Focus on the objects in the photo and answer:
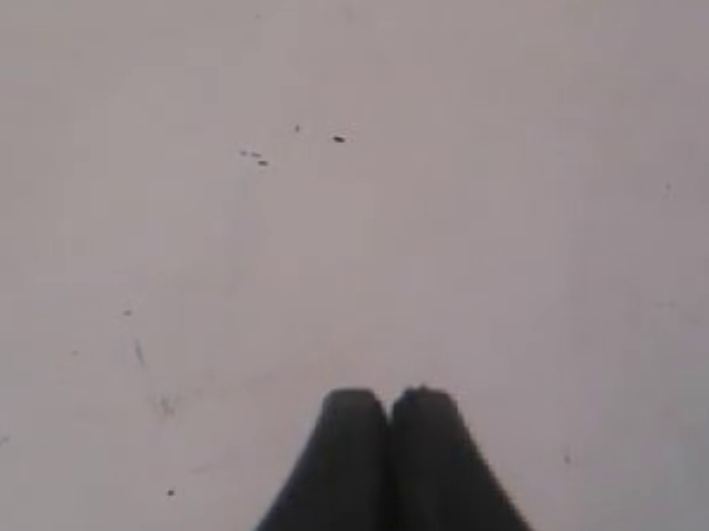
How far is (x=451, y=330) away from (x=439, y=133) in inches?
2.57

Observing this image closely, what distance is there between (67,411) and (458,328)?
0.088 metres

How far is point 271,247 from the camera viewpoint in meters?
0.284

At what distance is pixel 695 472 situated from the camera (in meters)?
0.245

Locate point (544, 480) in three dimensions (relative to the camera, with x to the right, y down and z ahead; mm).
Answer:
(39, 44, 244)

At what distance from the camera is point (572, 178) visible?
30.0cm

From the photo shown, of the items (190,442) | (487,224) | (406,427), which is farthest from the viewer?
(487,224)

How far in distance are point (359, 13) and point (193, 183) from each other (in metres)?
0.083

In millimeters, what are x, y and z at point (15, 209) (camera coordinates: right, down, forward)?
(-84, -14, 290)

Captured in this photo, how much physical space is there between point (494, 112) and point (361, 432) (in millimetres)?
221

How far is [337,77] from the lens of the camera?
1.062ft

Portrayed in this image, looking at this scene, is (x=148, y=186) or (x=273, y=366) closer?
(x=273, y=366)

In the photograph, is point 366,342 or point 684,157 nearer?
point 366,342

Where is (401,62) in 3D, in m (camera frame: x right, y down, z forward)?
(0.014, -0.058, 0.329)

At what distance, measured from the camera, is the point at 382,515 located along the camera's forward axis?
9.3 centimetres

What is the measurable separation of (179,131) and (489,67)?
0.295ft

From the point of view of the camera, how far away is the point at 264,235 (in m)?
0.286

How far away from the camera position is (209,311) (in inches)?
10.67

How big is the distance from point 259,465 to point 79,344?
2.04 inches

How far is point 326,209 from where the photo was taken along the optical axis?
29.2 cm

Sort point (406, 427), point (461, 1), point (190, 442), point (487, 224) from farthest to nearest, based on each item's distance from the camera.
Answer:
1. point (461, 1)
2. point (487, 224)
3. point (190, 442)
4. point (406, 427)

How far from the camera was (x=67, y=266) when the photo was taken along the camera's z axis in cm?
27.9
